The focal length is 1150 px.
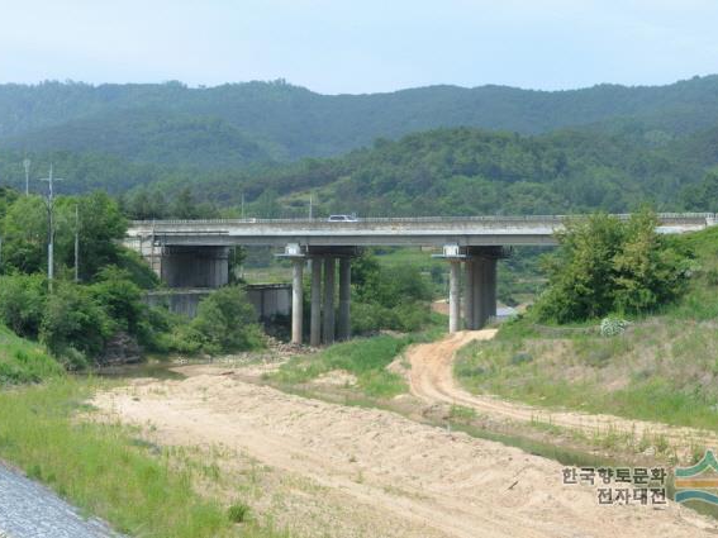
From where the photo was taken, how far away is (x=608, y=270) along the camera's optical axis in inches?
2204

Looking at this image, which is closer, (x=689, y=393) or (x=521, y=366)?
(x=689, y=393)

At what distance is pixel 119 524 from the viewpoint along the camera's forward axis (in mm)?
22613

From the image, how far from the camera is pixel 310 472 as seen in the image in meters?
31.4

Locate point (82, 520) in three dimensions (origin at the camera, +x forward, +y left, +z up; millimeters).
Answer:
(22526, 5385, -4916)

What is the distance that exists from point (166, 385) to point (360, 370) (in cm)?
1004

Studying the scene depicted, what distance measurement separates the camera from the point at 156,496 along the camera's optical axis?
25.0 m

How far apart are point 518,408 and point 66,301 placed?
33483 mm

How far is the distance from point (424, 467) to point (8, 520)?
530 inches

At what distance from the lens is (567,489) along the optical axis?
2775 cm

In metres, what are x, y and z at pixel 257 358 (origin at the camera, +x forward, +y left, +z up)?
(75.57, 6.64, -5.89)

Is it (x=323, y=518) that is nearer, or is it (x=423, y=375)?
(x=323, y=518)

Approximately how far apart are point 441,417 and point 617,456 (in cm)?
1058

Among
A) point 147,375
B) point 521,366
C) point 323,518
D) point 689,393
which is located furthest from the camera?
point 147,375

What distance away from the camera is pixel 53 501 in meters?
24.0

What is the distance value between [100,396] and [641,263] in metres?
25.7

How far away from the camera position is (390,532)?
24447 mm

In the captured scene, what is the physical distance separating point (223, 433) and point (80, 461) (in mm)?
10181

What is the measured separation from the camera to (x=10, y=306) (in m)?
66.3

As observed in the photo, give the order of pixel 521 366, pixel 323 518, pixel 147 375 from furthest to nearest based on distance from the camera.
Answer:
pixel 147 375, pixel 521 366, pixel 323 518

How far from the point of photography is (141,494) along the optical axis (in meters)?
25.1

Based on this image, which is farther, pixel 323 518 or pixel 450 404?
pixel 450 404

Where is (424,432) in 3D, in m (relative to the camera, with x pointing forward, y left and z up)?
(35.76, -2.05, -5.08)
